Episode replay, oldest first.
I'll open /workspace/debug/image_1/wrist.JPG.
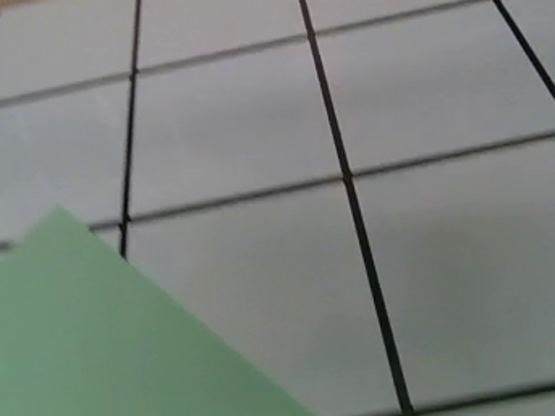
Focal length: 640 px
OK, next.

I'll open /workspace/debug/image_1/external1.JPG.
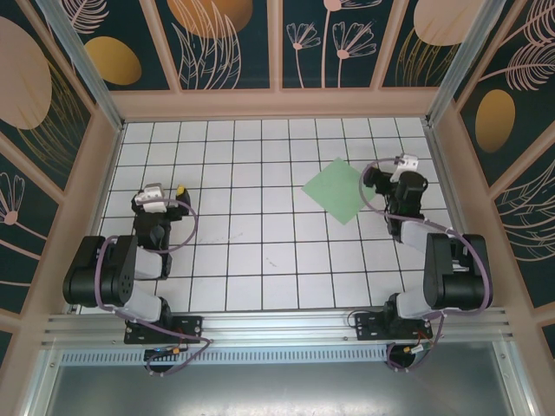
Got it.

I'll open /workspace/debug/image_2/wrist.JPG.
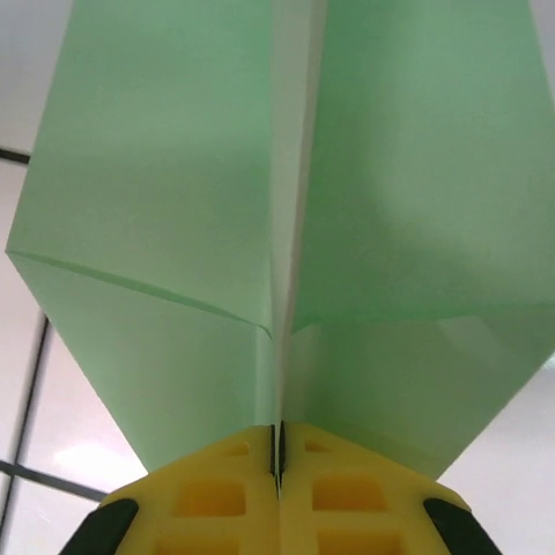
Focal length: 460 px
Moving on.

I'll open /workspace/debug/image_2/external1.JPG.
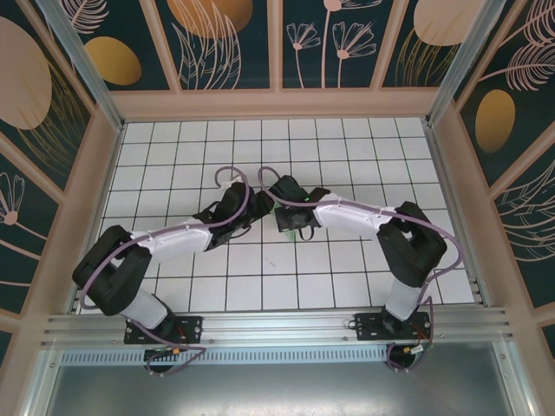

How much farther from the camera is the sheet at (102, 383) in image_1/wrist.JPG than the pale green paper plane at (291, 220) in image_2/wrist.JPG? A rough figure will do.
11 centimetres
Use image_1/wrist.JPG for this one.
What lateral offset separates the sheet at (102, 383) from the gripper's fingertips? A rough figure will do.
left by 6 centimetres
